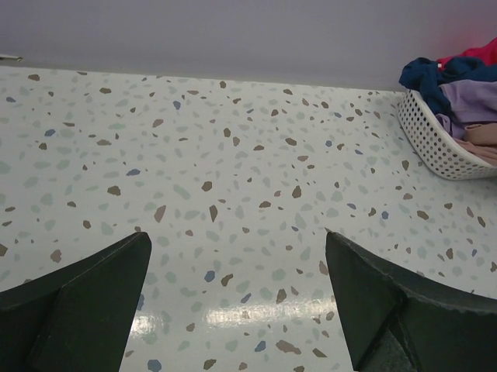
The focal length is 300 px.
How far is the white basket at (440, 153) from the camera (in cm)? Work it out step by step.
Physical span ~ 18.7 cm
Edge pixels: (398, 106), (474, 178)
Span in the image = sqrt((474 - 398)**2 + (178 - 106)**2) = 105 px
Depth = focal length * physical span / span in the image = 300 * 18.7 / 105 = 53.4 cm
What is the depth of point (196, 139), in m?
0.50
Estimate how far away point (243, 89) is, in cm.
57.9
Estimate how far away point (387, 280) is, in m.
0.09
